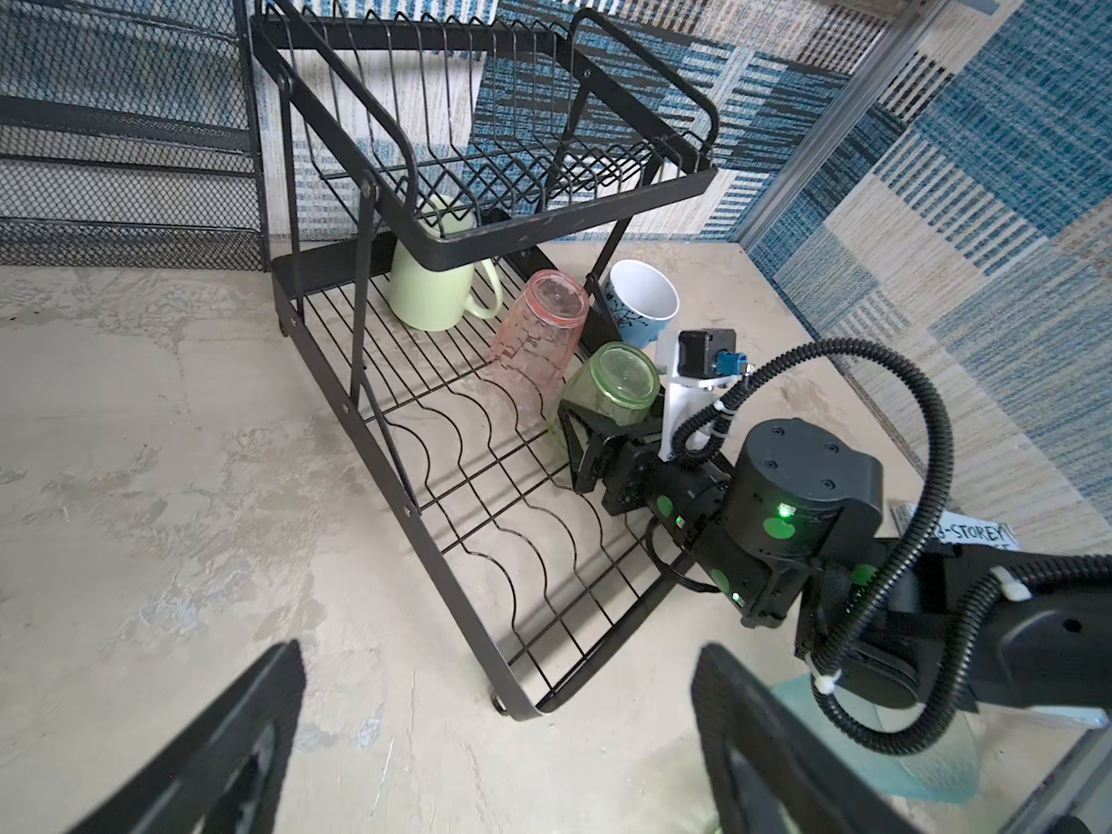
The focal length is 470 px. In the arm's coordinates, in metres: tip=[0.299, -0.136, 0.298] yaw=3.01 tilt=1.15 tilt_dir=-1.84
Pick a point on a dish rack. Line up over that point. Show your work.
Dish rack: pixel (440, 577)
Spot straight below the gripper: (385, 753)
Offset right in the image ≈ 0.022 m
Offset up in the image ≈ 0.096 m
Image right, in the arm's axes = (cos(yaw), sin(yaw)) = (cos(3.01), sin(3.01)) = (-0.991, 0.131)
Image up, in the arm's axes = (-sin(yaw), cos(yaw)) = (-0.131, -0.991)
Move = offset right × image right + offset up × image up = 0.022 × (-0.991, 0.131) + 0.096 × (-0.131, -0.991) = (-0.034, -0.092) m
Goal = tip + move = (0.299, -0.136) + (-0.034, -0.092) = (0.265, -0.228) m
Distance to move = √((-0.034)² + (-0.092)²) = 0.098 m
Lined up before the move (within 0.02 m)? 0.098 ≥ 0.02, so no
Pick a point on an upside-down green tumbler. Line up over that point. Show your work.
Upside-down green tumbler: pixel (614, 379)
Spot straight below the gripper: (385, 753)
Offset right in the image ≈ 0.148 m
Offset up in the image ≈ 0.240 m
Image right, in the arm's axes = (cos(yaw), sin(yaw)) = (cos(3.01), sin(3.01)) = (-0.991, 0.131)
Image up, in the arm's axes = (-sin(yaw), cos(yaw)) = (-0.131, -0.991)
Move = offset right × image right + offset up × image up = 0.148 × (-0.991, 0.131) + 0.240 × (-0.131, -0.991) = (-0.178, -0.218) m
Goal = tip + move = (0.299, -0.136) + (-0.178, -0.218) = (0.121, -0.354) m
Distance to move = √((-0.178)² + (-0.218)²) = 0.281 m
Lined up before the move (within 0.02 m)? 0.281 ≥ 0.02, so no
